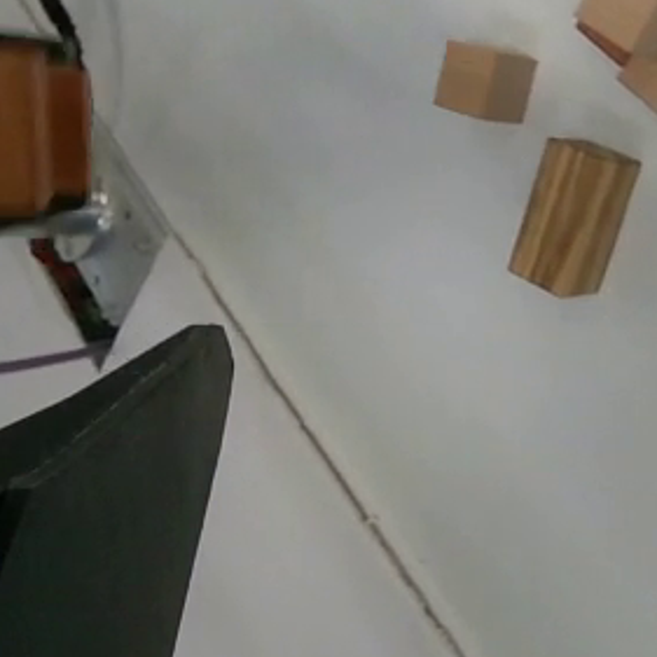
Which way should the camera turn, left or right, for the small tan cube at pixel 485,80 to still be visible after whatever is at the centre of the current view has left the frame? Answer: right
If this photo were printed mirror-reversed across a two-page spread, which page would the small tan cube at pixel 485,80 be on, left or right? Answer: left
